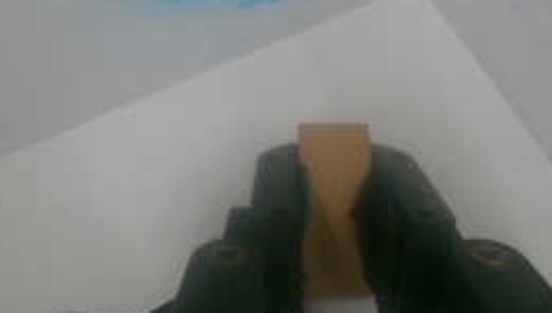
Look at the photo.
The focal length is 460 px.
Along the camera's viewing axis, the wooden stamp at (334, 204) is 0.092 meters out.
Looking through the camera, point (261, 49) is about 0.129 meters away.
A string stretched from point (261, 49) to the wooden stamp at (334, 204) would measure 0.057 meters.
